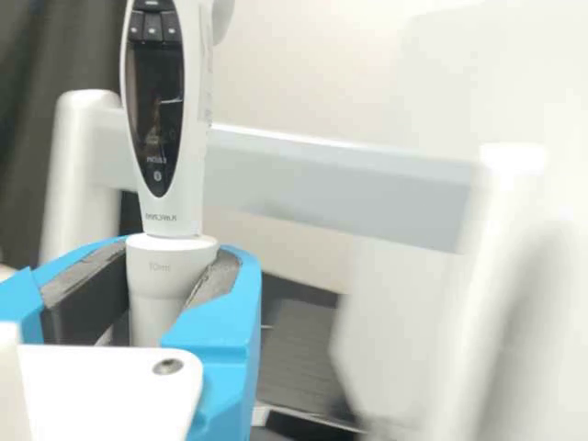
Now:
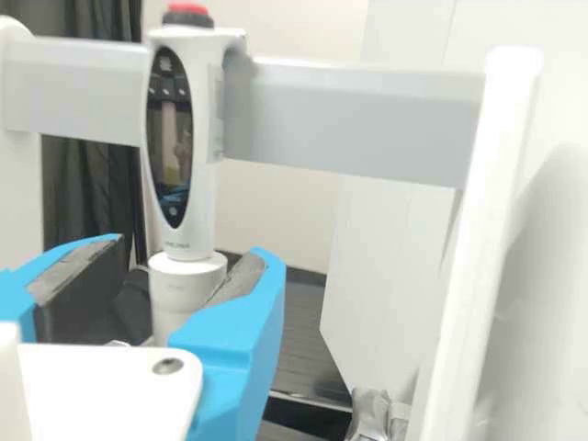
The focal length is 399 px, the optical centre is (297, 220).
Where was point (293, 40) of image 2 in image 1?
[314, 71]
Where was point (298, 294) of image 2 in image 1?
[310, 313]
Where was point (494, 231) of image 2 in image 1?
[489, 289]
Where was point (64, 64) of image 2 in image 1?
hidden
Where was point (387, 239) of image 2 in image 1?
[399, 274]
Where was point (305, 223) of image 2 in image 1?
[321, 244]
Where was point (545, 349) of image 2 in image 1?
[536, 388]
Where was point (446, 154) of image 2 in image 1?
[449, 223]
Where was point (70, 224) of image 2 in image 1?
hidden
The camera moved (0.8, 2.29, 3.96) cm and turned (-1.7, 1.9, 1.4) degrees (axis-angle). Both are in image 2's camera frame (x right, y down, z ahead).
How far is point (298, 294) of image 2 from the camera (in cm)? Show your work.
Same point in image 1: (310, 313)
Lens distortion: small
Corrected for the turn = (310, 313) rotated by (1.7, -1.9, -1.4) degrees = (299, 300)
Shift in y = 300 − 294 = 6 px, too small to triangulate
Estimated depth ≈ 70.0 cm
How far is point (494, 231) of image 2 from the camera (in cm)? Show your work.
Same point in image 1: (489, 289)
Lens distortion: small
Corrected for the turn = (489, 289) rotated by (1.7, -1.9, -1.4) degrees = (474, 271)
Shift in y = 271 − 231 = 40 px
Pixels from centre = 271 − 220 = 51 px
Depth = (focal length × move down − pixels from centre × move ahead) / shift = (399 × 2.29 − 51 × 3.96) / 40 = (913.71 − 201.96) / 40 = 711.75 / 40 = 17.8 cm
